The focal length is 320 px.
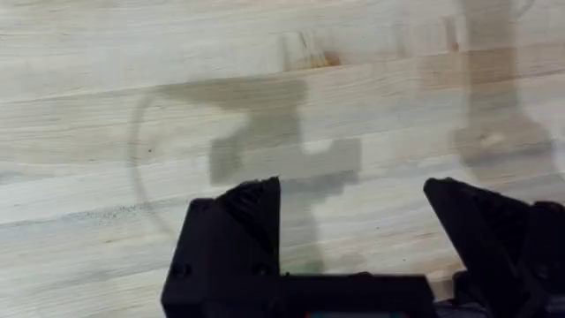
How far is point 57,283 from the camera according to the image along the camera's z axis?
40.2 centimetres

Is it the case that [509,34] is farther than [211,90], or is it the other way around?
[509,34]

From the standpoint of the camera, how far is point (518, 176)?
47.2 centimetres

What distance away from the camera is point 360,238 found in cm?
45.1

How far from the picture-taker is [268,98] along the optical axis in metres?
0.404

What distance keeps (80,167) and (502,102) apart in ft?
1.846

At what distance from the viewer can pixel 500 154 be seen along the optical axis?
0.462 m

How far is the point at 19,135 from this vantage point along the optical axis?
1.216 ft

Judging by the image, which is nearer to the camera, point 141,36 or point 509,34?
point 141,36

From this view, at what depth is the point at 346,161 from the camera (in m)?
0.431

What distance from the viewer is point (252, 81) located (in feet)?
1.306

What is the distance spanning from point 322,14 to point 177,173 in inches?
10.55

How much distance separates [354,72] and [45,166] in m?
0.394

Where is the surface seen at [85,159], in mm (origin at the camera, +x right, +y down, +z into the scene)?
(-233, -3, 384)

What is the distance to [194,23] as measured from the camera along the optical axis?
379mm

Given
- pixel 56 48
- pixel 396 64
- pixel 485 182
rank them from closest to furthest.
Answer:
pixel 56 48
pixel 396 64
pixel 485 182

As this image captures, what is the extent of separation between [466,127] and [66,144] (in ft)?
1.698

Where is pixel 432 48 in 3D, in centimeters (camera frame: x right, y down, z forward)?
(20.1, -15.1, 42.4)

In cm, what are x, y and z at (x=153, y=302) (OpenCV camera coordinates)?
(-16.6, 18.4, 42.2)

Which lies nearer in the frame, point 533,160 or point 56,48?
point 56,48

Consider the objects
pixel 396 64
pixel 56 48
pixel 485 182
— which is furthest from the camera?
pixel 485 182

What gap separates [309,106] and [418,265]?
0.283 m

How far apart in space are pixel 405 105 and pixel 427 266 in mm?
238
